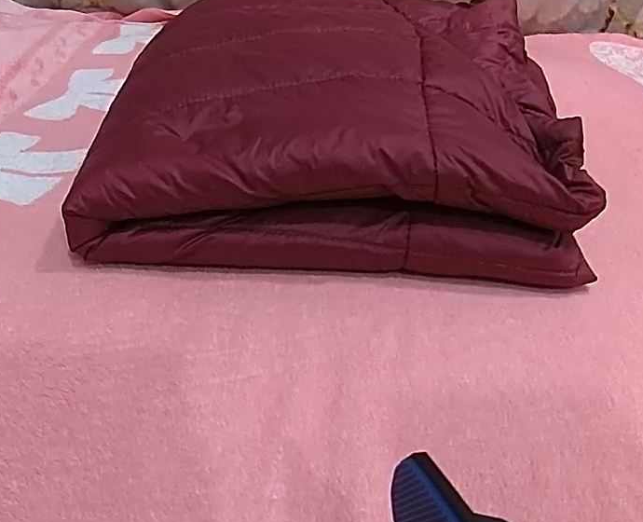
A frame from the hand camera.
In this image, the depth of the surface at (476,502) is roughly 16.1 centimeters.
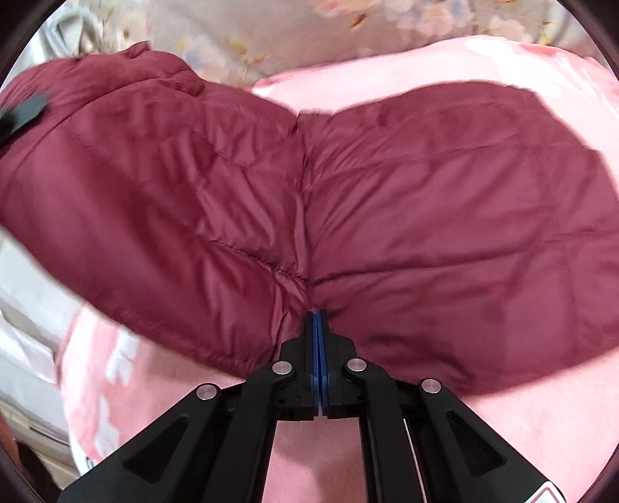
In this image, the depth of the surface at (464,315) is roughly 8.6 centimeters.
